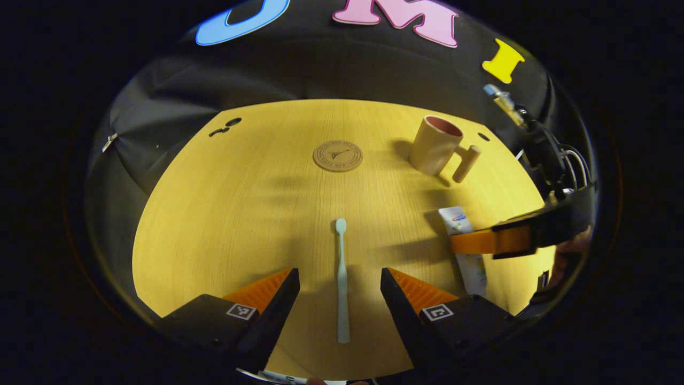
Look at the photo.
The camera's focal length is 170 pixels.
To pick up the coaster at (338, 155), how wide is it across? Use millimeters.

92 mm

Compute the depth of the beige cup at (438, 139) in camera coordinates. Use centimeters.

22.5 cm

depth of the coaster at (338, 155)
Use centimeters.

31.0 cm

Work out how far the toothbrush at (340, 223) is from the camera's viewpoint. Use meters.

0.220 m

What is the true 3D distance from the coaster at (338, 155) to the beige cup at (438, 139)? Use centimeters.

18.0 cm

